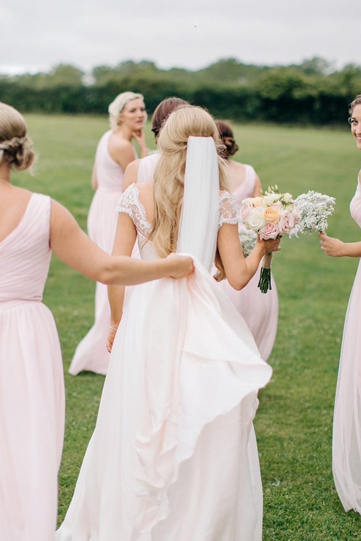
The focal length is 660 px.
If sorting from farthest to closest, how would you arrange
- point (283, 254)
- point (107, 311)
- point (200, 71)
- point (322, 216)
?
point (200, 71) > point (283, 254) > point (107, 311) > point (322, 216)

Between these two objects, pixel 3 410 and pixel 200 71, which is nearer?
pixel 3 410

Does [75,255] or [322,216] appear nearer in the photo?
[75,255]

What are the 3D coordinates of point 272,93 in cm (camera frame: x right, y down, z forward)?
(816, -1568, 5808)

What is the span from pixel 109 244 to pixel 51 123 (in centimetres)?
3660

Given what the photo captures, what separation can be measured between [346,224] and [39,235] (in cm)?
1936

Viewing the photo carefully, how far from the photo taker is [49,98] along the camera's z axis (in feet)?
170

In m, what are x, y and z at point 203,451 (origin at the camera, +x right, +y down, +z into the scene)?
(0.11, 0.85, 3.09)

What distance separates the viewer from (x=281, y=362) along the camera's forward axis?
859 cm

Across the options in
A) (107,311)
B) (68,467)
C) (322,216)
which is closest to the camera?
(322,216)

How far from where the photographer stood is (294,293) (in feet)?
43.5

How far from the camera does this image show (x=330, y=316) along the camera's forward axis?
11.3m

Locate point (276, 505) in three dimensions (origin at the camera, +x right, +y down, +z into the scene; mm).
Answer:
(707, 1722, 4889)

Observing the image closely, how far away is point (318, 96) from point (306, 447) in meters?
55.3

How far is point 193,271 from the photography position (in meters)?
3.33

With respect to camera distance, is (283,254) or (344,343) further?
(283,254)

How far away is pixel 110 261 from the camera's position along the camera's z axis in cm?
299

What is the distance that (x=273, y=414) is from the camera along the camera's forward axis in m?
6.78

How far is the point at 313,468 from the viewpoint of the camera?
5.54 meters

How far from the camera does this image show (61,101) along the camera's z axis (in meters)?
51.9

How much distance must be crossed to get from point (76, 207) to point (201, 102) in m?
39.6

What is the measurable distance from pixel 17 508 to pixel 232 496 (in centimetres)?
98

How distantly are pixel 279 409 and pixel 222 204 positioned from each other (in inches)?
156
